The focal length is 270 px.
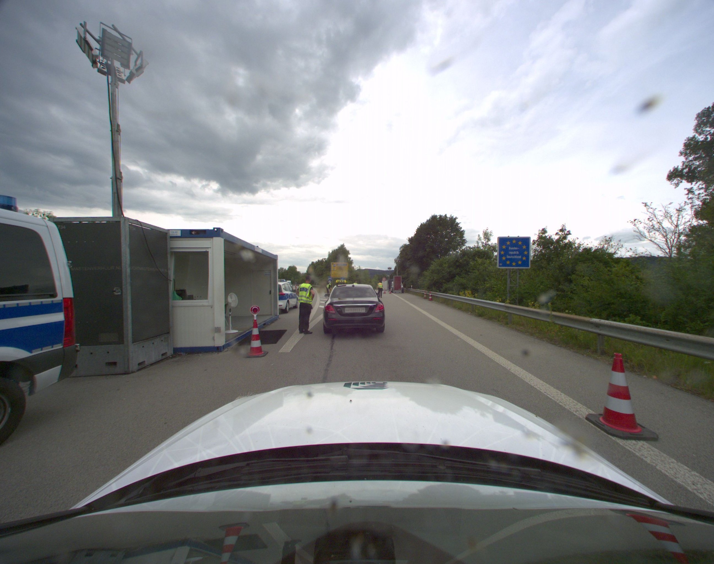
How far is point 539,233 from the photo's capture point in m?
13.7

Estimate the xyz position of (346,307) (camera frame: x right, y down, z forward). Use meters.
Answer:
(-0.41, 0.72, 7.19)

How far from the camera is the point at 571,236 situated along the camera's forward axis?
1399cm

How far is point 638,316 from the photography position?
6663 mm

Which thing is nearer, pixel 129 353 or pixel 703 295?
pixel 129 353

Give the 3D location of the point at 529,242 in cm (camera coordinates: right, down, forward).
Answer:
(794, -176, 1268)

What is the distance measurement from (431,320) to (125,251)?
9.19 meters

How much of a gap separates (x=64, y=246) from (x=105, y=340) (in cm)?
218

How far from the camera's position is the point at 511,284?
15.3 m

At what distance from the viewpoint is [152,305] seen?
5312 mm

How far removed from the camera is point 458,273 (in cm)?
2367

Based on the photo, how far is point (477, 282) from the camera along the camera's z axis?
19347 millimetres

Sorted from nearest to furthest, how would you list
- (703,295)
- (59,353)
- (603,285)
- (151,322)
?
(59,353) < (151,322) < (703,295) < (603,285)

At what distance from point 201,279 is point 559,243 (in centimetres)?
1634

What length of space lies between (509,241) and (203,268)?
13.3m

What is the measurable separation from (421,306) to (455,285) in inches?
290

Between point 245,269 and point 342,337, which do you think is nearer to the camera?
point 342,337

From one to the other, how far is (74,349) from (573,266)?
1545 centimetres

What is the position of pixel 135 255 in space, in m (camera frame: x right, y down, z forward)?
(-4.16, -0.45, 4.89)

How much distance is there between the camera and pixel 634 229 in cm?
965

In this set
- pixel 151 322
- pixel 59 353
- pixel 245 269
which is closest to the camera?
pixel 59 353

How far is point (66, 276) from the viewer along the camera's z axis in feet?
10.4

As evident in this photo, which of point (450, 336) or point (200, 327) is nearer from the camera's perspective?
point (200, 327)
